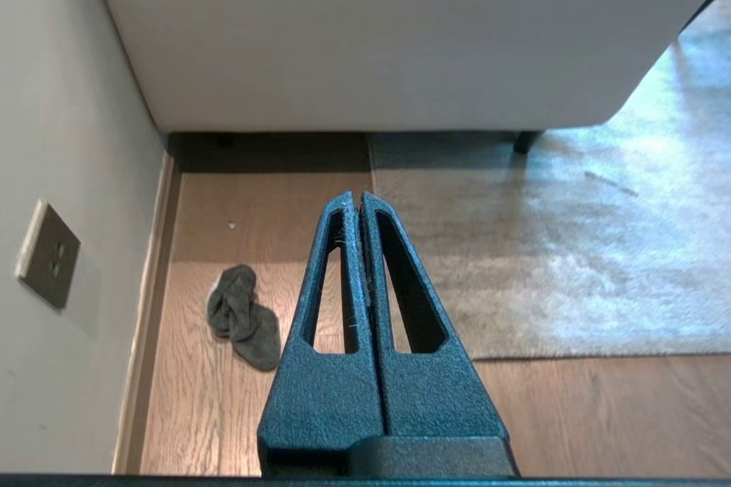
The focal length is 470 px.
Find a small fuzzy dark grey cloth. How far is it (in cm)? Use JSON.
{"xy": [244, 322], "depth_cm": 76.1}
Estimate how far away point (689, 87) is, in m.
1.134
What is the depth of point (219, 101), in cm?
77.4
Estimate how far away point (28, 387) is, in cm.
45.4
